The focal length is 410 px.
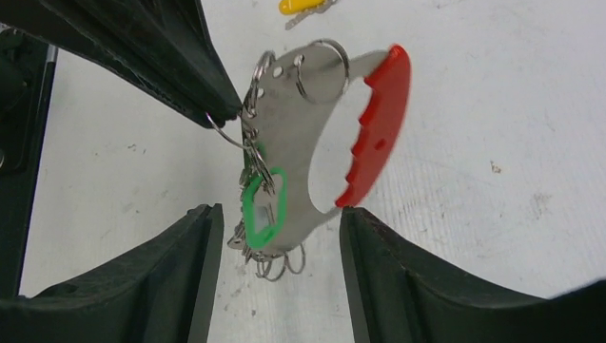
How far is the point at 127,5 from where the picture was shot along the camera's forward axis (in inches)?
4.27

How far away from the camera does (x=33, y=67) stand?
0.455 meters

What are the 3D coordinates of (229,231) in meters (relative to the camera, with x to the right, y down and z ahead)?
(-0.061, 0.049, 0.341)

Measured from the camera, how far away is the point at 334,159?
34.4 centimetres

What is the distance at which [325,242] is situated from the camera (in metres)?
0.320

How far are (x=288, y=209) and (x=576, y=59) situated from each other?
292 mm

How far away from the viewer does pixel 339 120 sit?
356mm

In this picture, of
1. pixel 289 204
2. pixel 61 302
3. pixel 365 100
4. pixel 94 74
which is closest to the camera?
pixel 61 302

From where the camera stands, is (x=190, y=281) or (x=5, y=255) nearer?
(x=190, y=281)

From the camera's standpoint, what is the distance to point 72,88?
1.446 ft

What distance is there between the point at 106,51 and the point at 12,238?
362 mm

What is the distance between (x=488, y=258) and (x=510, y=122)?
0.109m

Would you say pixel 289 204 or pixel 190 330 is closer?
pixel 190 330

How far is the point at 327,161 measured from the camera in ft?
1.131

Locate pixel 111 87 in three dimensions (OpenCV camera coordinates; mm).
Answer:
(-203, -89, 428)

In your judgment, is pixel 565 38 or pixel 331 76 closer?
pixel 331 76

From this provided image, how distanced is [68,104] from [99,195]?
0.406 feet

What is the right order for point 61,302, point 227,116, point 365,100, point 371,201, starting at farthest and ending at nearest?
point 365,100, point 371,201, point 227,116, point 61,302

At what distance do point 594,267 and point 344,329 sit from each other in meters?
0.170

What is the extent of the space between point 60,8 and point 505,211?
295 millimetres

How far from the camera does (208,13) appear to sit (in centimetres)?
43.5

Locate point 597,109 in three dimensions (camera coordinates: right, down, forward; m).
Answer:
(0.220, -0.046, 0.312)

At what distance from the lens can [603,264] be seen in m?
0.276
